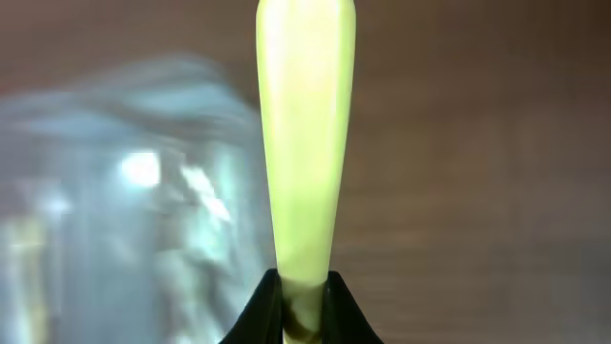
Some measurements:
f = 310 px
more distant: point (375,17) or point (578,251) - Point (375,17)
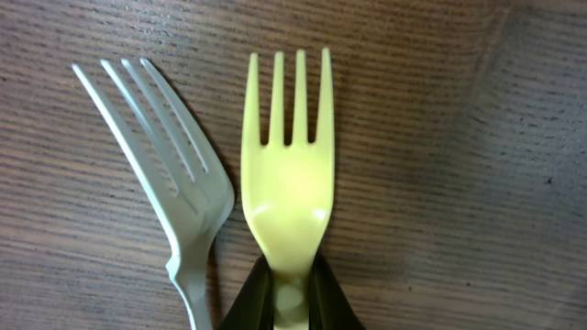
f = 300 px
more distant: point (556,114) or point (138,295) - Point (138,295)
